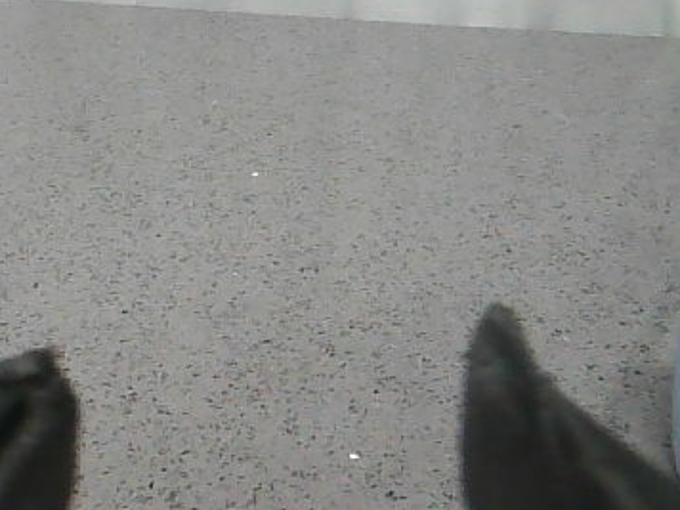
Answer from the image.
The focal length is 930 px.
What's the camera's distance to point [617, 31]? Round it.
approximately 77 cm

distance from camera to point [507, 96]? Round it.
approximately 65 cm

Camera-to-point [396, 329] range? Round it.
approximately 43 cm

